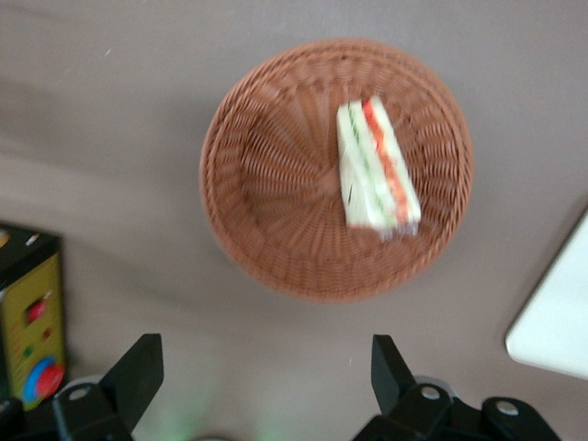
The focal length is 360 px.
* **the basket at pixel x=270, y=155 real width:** 28.7 cm.
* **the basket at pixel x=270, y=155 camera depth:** 42.2 cm.
